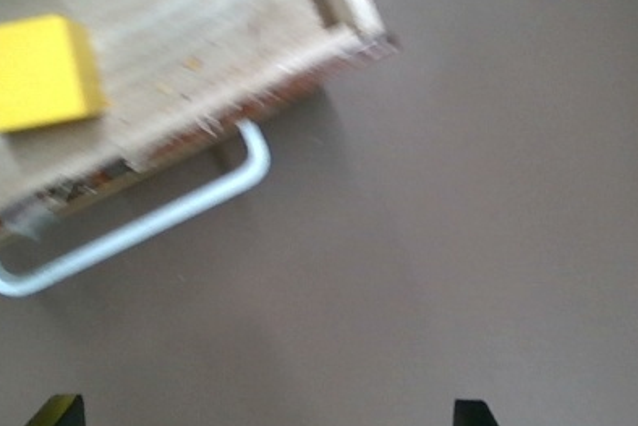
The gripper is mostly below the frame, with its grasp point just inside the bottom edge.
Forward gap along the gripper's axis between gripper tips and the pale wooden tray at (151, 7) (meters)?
In the pointing direction, the distance still to close between the jaws and the pale wooden tray at (151, 7) is 0.202 meters.
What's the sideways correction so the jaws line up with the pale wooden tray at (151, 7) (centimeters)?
The left/right displacement of the pale wooden tray at (151, 7) relative to the tool tip is 7.9 centimeters to the left.
